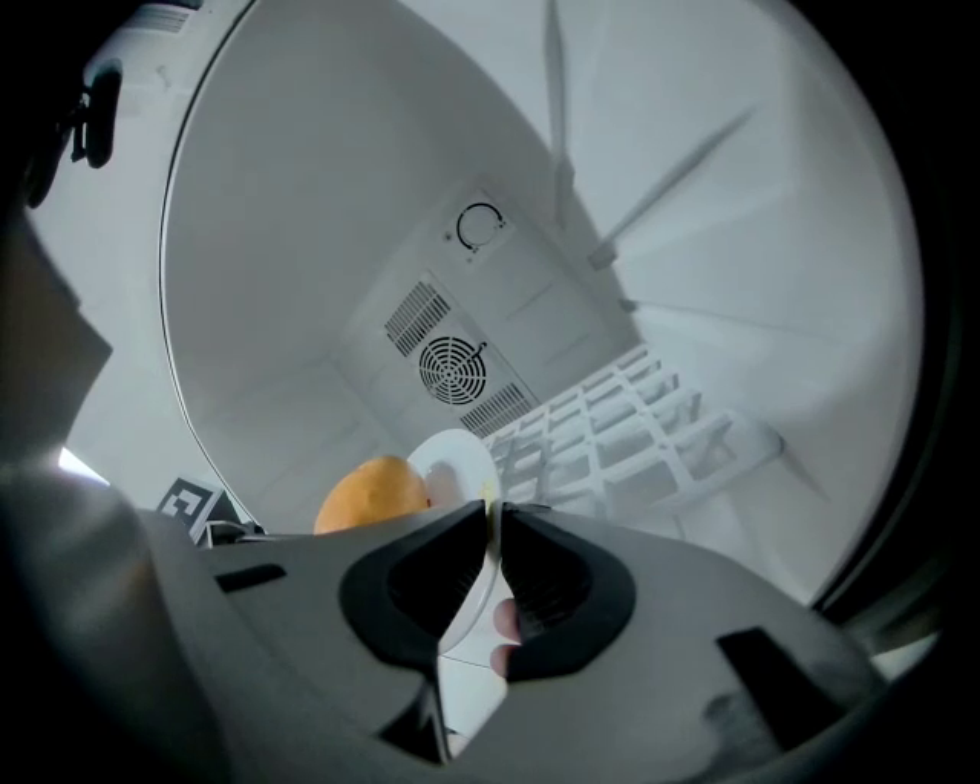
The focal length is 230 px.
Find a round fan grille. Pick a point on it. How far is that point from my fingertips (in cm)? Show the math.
Where the fingertips would meet: pixel (476, 496), depth ~ 10.7 cm
Round fan grille: pixel (450, 366), depth ~ 24.4 cm
Ahead = object depth - fingertip depth = 24.4 - 10.7 = 13.7 cm
Right of the fingertips ~ -3.6 cm
Down from the fingertips ~ -7.6 cm
Straight-line distance = sqrt(ahead**2 + right**2 + down**2) = sqrt(13.7**2 + (-3.6)**2 + (-7.6)**2) = 16.1 cm
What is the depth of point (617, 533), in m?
0.07
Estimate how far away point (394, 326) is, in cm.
26.0
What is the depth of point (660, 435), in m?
0.09
